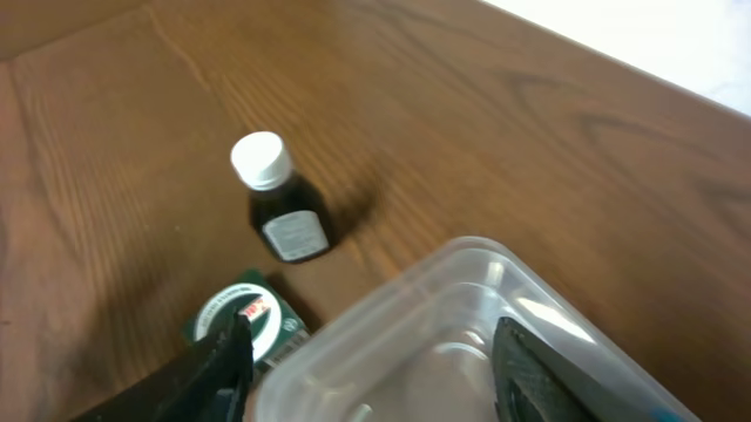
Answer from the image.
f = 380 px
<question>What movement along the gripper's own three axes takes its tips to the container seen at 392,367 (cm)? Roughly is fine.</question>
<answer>1 right, 13 down, 11 forward</answer>
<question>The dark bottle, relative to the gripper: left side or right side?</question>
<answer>left</answer>
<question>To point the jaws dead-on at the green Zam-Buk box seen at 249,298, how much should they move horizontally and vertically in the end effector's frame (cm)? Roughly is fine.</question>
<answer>8 left, 9 down</answer>
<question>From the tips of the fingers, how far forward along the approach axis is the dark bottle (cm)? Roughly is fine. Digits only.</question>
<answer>15</answer>
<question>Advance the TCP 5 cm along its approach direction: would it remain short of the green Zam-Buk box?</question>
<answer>Yes</answer>
